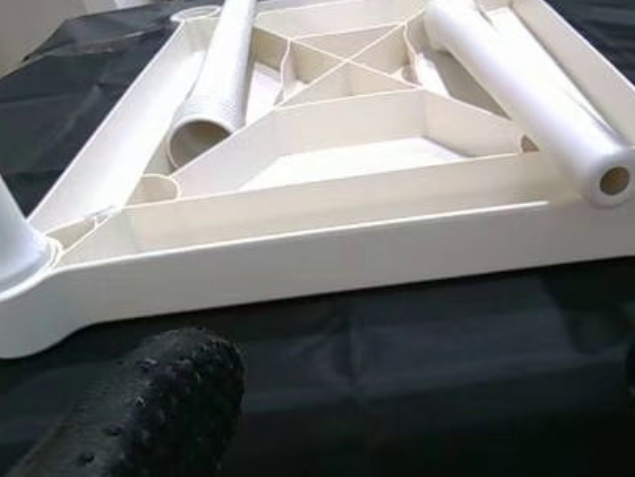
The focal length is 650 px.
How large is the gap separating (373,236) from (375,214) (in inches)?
1.82

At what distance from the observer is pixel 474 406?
0.824ft

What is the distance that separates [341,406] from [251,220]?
0.409ft

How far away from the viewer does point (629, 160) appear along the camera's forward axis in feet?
0.772

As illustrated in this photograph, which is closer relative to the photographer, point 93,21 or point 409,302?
point 409,302

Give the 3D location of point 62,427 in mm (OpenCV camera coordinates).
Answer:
(-27, 20, 70)

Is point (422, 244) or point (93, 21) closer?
point (422, 244)

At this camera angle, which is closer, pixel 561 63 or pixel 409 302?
pixel 409 302

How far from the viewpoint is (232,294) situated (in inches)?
12.51

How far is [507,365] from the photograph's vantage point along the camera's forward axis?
255 mm

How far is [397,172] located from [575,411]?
149 millimetres

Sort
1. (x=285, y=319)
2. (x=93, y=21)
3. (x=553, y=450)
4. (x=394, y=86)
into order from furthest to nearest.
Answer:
(x=93, y=21) → (x=394, y=86) → (x=285, y=319) → (x=553, y=450)

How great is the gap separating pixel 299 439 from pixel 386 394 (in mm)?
41

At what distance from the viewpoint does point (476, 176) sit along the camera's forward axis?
1.075 ft

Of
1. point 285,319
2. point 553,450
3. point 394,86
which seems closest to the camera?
point 553,450

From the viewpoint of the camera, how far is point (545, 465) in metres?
0.256

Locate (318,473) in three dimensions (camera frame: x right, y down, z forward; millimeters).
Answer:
(0, 101, 270)

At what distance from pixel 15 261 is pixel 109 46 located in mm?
544

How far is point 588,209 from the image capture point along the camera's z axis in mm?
277

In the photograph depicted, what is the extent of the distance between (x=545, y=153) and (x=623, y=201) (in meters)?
0.053

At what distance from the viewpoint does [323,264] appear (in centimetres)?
30.5

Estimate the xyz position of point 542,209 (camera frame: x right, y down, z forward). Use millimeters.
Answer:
(100, -13, 279)

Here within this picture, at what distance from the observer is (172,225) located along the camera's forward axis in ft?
1.165
